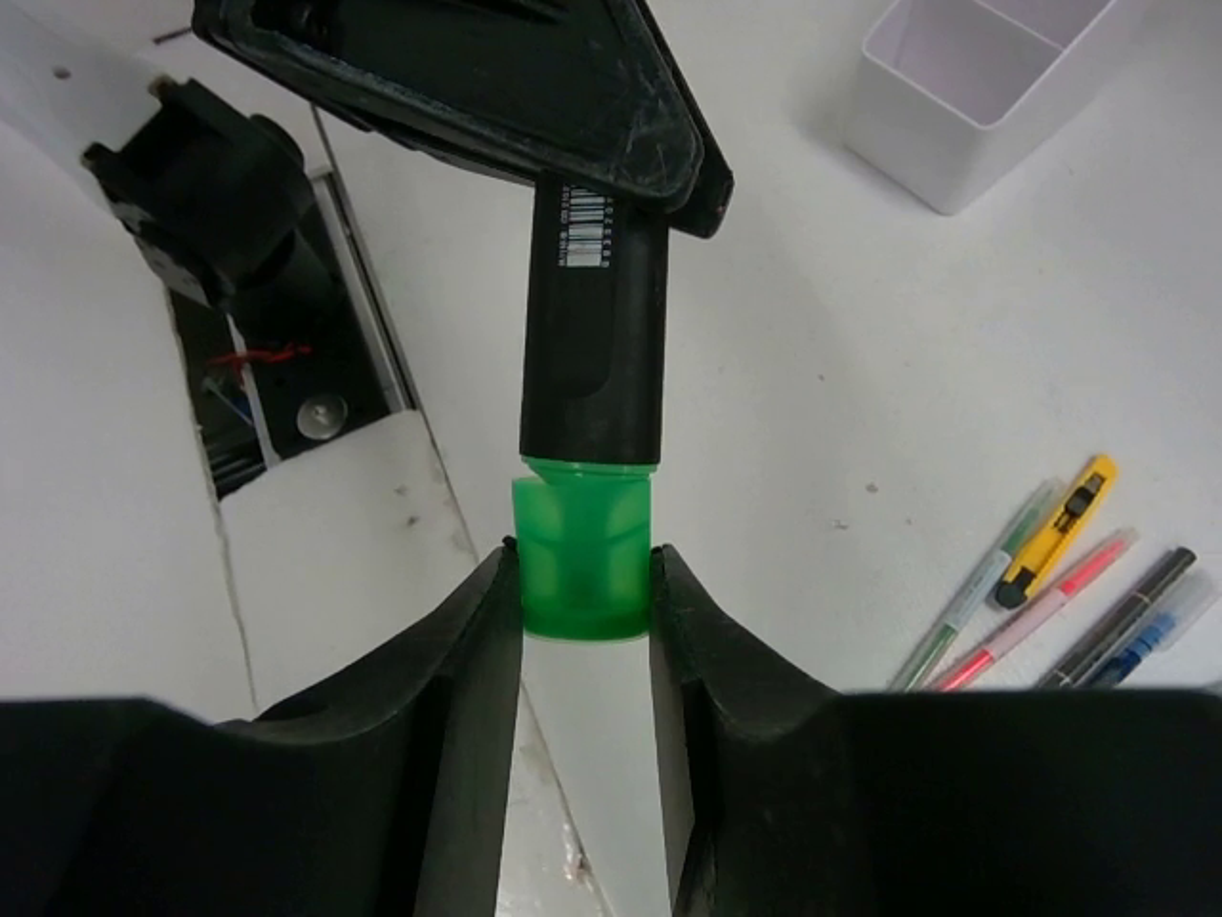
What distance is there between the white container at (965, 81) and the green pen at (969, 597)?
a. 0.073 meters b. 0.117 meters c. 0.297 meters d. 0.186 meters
c. 0.297 meters
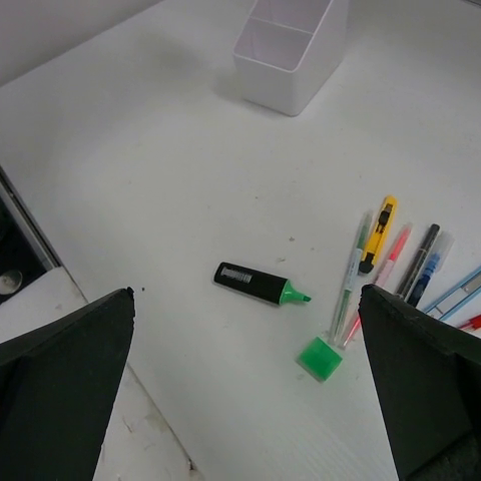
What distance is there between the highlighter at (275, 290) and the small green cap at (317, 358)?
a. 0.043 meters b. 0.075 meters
b. 0.075 meters
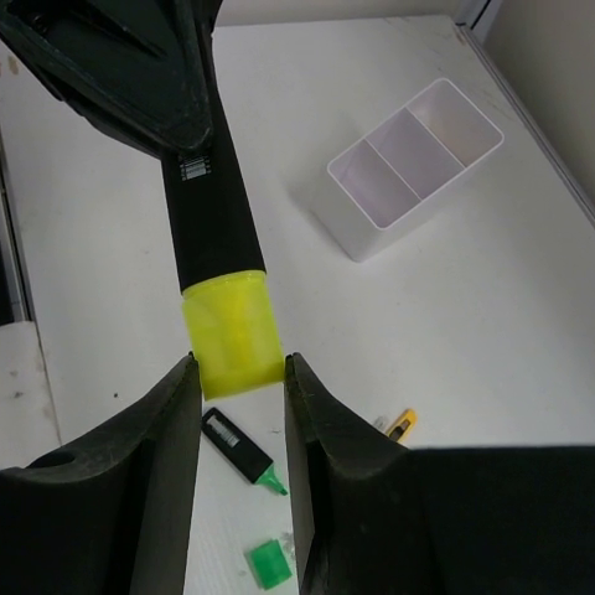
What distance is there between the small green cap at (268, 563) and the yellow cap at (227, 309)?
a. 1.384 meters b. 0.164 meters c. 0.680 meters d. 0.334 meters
d. 0.334 meters
